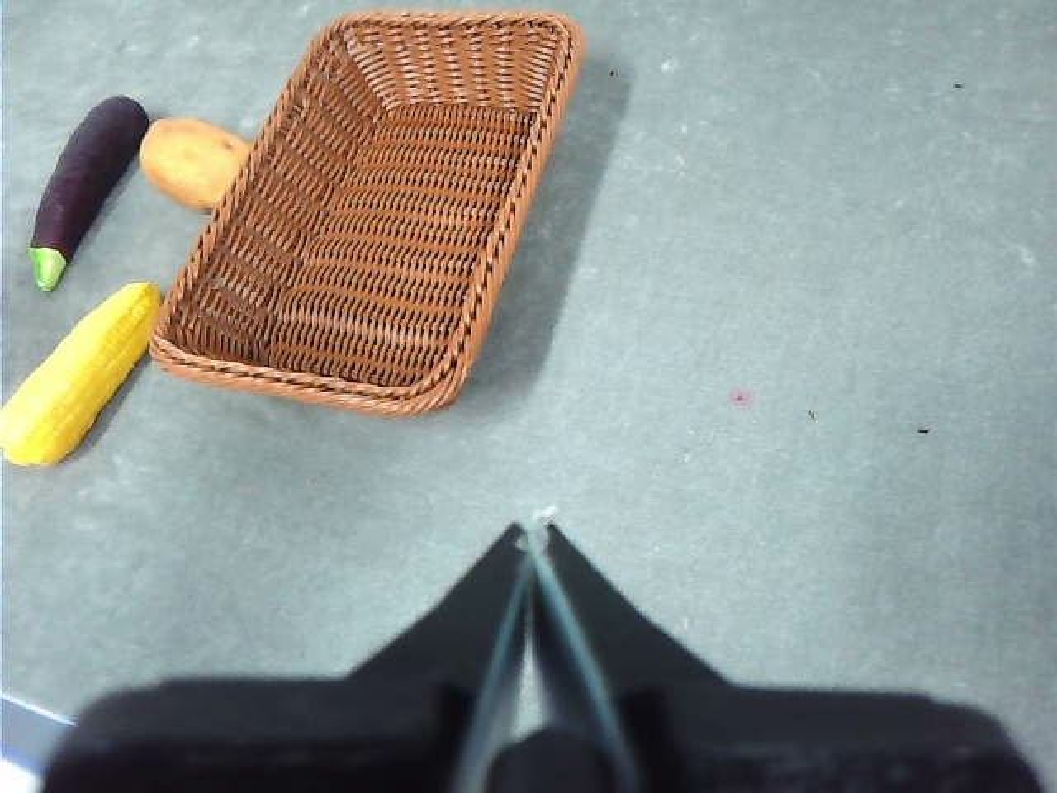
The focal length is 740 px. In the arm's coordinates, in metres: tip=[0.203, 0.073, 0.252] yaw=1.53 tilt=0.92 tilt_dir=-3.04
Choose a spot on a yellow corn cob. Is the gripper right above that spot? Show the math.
Yellow corn cob: at (53, 408)
Spot straight below the gripper: (631, 722)
Gap right in the image ≈ -0.322 m
Gap up in the image ≈ 0.167 m
Image right, in the arm's axes = (cos(yaw), sin(yaw)) = (cos(1.53), sin(1.53)) = (0.041, 0.999)
Image up, in the arm's axes = (-sin(yaw), cos(yaw)) = (-0.999, 0.041)
Move = gap right × image right + gap up × image up = -0.322 × (0.041, 0.999) + 0.167 × (-0.999, 0.041) = (-0.180, -0.315) m
Target = tip + move = (0.203, 0.073) + (-0.180, -0.315) = (0.023, -0.242) m
Distance to move = √((-0.180)² + (-0.315)²) = 0.363 m
Lined up (within 0.02 m)? 0.363 ≥ 0.02, so no
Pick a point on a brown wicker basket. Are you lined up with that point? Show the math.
Brown wicker basket: at (339, 281)
Spot straight below the gripper: (631, 722)
Gap right in the image ≈ -0.168 m
Gap up in the image ≈ 0.255 m
Image right, in the arm's axes = (cos(yaw), sin(yaw)) = (cos(1.53), sin(1.53)) = (0.041, 0.999)
Image up, in the arm's axes = (-sin(yaw), cos(yaw)) = (-0.999, 0.041)
Move = gap right × image right + gap up × image up = -0.168 × (0.041, 0.999) + 0.255 × (-0.999, 0.041) = (-0.262, -0.157) m
Target = tip + move = (0.203, 0.073) + (-0.262, -0.157) = (-0.059, -0.084) m
Distance to move = √((-0.262)² + (-0.157)²) = 0.305 m
Lined up (within 0.02 m)? 0.305 ≥ 0.02, so no
